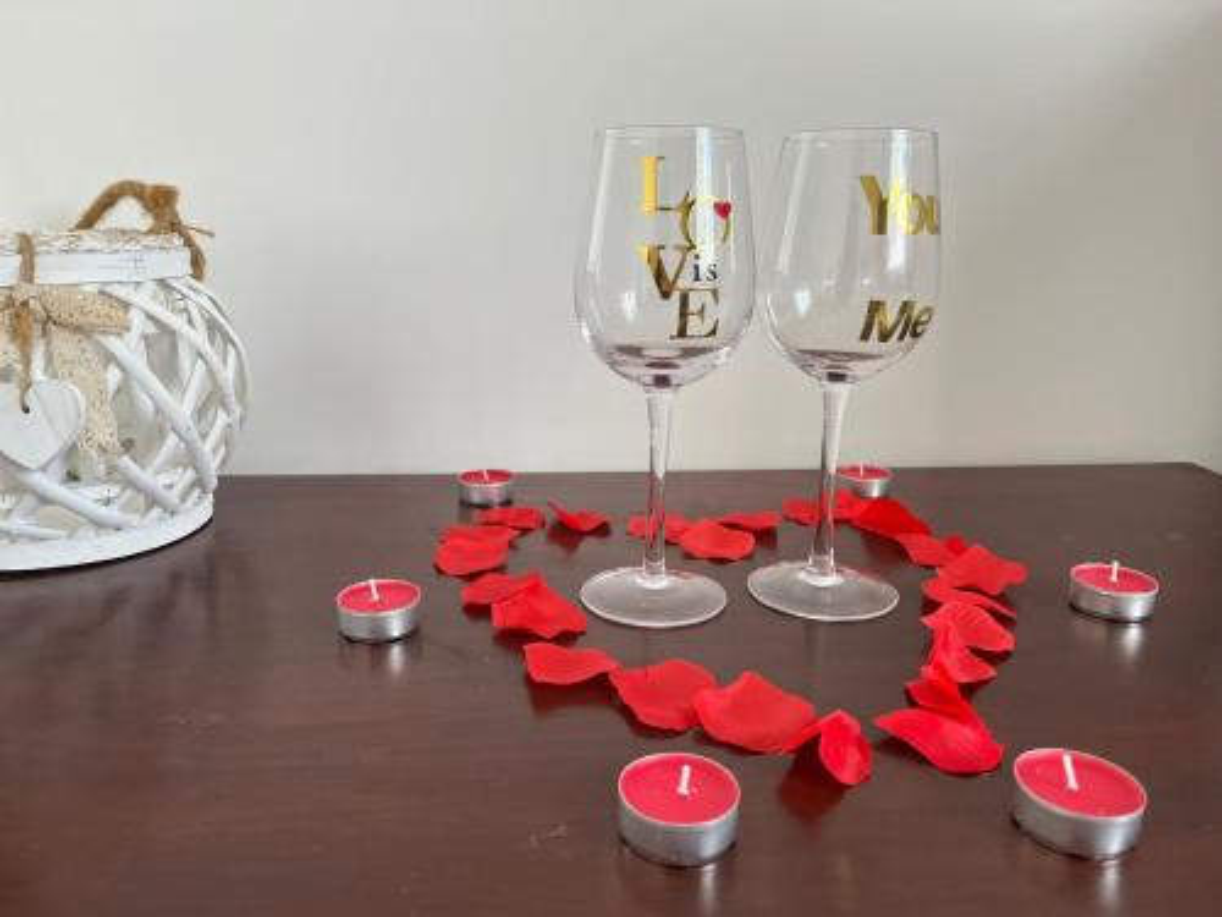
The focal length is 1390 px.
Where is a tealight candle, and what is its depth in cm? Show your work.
Position in the image: (1079, 803)
Opposite edges: (1015, 776), (1140, 827)
Size in the image = √((1140 - 1015)² + (827 - 776)²) = 135 px
Real size ≈ 4.2 cm
Distance from the camera = focal length × real size / size in the image = 1390 × 4.2 / 135 = 43.2 cm
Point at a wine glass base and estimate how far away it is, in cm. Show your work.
Position in the image: (822, 592)
Opposite edges: (749, 583), (898, 602)
Size in the image = √((898 - 749)² + (602 - 583)²) = 150 px
Real size ≈ 6.4 cm
Distance from the camera = focal length × real size / size in the image = 1390 × 6.4 / 150 = 59.3 cm
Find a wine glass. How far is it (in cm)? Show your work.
Position in the image: (663, 314)
Opposite edges: (648, 627), (673, 128)
Size in the image = √((673 - 648)² + (627 - 128)²) = 500 px
Real size ≈ 20.0 cm
Distance from the camera = focal length × real size / size in the image = 1390 × 20.0 / 500 = 55.6 cm
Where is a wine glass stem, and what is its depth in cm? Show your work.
Position in the image: (829, 482)
Opposite edges: (822, 580), (834, 382)
Size in the image = √((834 - 822)² + (580 - 382)²) = 198 px
Real size ≈ 8.7 cm
Distance from the camera = focal length × real size / size in the image = 1390 × 8.7 / 198 = 61.1 cm
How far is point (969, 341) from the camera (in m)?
0.834
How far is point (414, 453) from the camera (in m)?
0.817
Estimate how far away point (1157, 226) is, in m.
0.831
